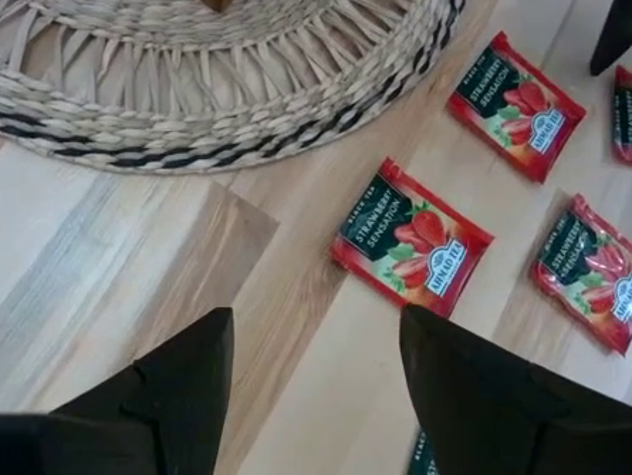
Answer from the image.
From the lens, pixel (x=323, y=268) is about 0.24 meters away.
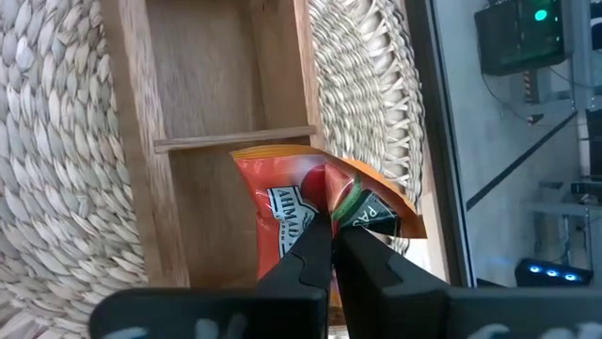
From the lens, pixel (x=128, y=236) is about 0.14 meters away.
